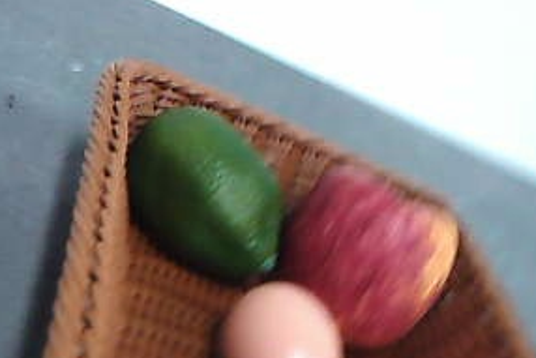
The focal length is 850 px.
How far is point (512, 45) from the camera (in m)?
0.734
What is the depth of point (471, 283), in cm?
38.6
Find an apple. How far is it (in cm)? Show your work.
Position in the image: (370, 252)
Edges: (289, 224), (440, 299)
Size in the image = sqrt((440 - 289)**2 + (299 - 224)**2) = 169 px
Actual size ~ 7.1 cm
Depth = focal length * actual size / size in the image = 850 * 7.1 / 169 = 35.7 cm
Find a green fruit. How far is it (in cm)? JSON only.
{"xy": [207, 192], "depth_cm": 35.3}
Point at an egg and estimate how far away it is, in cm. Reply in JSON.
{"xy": [282, 345], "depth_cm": 29.8}
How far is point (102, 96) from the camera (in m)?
0.350
